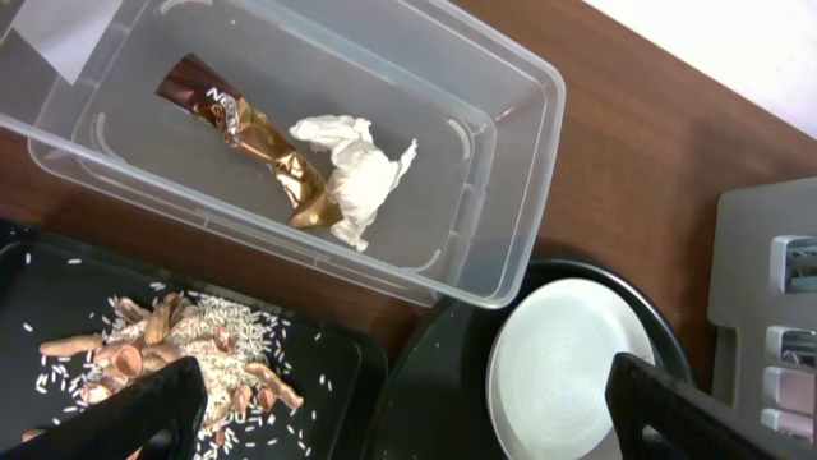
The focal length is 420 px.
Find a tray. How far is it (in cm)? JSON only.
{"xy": [432, 422], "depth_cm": 34.4}
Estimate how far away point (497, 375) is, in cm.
36.2
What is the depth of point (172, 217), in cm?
29.9
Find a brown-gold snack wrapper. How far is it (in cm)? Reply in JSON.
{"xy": [194, 88], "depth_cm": 27.5}
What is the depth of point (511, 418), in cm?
36.6
